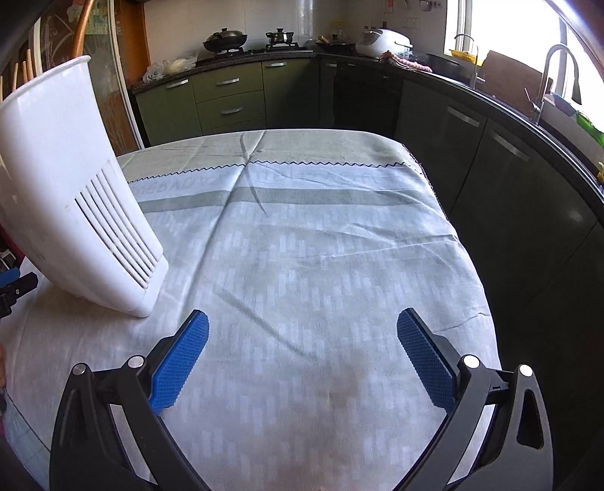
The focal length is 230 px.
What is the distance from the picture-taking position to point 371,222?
18.2 cm

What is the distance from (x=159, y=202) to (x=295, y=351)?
20.6 cm

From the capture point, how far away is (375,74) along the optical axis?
77.0 centimetres

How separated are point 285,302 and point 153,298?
3.66 inches

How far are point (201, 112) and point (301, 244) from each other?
5.226 ft

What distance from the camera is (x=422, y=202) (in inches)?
7.84

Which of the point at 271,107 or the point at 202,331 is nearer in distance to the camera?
the point at 202,331

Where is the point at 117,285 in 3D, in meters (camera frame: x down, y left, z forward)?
(0.020, 0.103, 0.100)

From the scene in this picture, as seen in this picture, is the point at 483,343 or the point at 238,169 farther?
the point at 238,169

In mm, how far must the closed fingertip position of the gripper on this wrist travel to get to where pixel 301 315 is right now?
6

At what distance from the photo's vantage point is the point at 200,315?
0.103m

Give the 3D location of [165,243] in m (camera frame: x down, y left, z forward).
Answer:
(-0.005, 0.115, 0.175)

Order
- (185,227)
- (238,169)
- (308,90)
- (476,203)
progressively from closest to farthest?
(185,227) → (238,169) → (476,203) → (308,90)

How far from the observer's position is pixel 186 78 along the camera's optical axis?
3.459 ft

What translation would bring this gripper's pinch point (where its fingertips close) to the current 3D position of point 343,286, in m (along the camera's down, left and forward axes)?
(-0.013, -0.027, 0.017)

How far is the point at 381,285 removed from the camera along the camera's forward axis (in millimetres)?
145

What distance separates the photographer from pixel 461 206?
61.7 cm

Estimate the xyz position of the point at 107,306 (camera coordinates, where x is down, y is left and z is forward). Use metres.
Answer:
(0.041, 0.138, 0.121)

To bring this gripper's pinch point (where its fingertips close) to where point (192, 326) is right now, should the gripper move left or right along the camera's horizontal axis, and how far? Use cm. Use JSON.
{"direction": "left", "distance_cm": 5.0}

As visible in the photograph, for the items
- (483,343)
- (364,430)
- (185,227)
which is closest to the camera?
(364,430)

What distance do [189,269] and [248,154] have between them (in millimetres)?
172

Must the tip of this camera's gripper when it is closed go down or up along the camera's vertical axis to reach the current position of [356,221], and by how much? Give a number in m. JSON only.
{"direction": "up", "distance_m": 0.059}

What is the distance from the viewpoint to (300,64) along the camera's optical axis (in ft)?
3.919

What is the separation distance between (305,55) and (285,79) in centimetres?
23.1

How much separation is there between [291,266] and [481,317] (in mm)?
143

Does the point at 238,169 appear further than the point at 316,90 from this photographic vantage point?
No

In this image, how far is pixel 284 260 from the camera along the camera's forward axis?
16.0 cm
